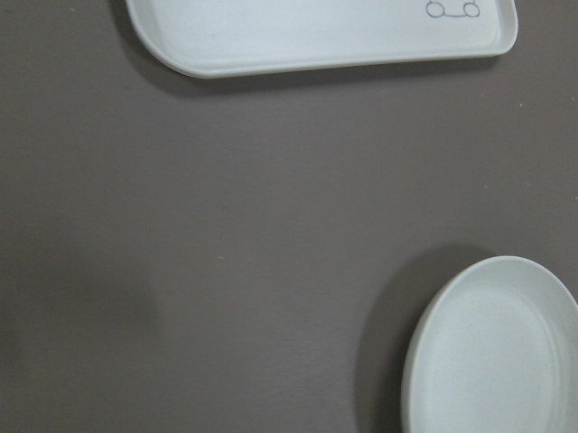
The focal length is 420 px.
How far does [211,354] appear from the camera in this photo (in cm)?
22.7

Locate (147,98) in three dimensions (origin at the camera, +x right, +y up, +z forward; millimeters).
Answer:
(-75, 64, 223)

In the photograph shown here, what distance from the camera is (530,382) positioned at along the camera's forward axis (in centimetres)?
32.6

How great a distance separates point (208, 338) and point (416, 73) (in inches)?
9.19

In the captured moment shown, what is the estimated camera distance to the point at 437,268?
0.982 feet

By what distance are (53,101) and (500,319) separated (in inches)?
12.78

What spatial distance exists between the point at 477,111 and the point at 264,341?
0.242m

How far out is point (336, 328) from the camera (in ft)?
0.854

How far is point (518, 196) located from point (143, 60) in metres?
0.299

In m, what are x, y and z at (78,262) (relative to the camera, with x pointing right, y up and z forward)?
(-0.102, -0.021, 0.203)

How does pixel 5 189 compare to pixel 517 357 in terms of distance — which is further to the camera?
pixel 517 357

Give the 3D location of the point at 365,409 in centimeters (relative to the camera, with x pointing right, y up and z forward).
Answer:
(4.8, -12.0, 26.4)

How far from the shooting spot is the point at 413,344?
10.42 inches

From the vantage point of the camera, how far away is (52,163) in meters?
0.202

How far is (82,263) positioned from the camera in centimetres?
20.4

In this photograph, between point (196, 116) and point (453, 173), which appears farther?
point (453, 173)

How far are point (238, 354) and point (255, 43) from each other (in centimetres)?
18.0

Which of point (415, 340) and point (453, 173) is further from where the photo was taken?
point (453, 173)

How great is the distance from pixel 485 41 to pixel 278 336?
0.283 m

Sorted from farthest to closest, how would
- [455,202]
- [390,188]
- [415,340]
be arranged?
[455,202]
[390,188]
[415,340]

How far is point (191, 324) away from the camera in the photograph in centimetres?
22.3

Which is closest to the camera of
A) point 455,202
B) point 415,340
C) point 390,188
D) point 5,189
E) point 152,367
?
point 5,189

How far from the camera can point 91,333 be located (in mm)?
203
